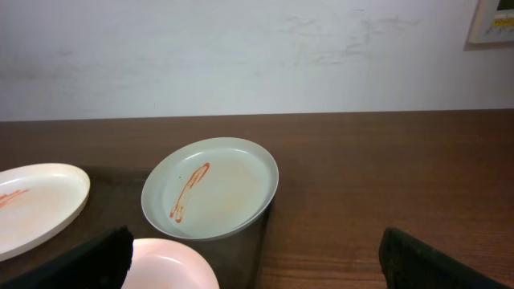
> Set the gripper width for the white plate @ (210, 189): how wide is it? [inches] Answer in JSON.
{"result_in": 7.5}
> How far off is the white plate @ (210, 189) from whoever took this picture? [inches] Answer in JSON.
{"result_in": 15.1}
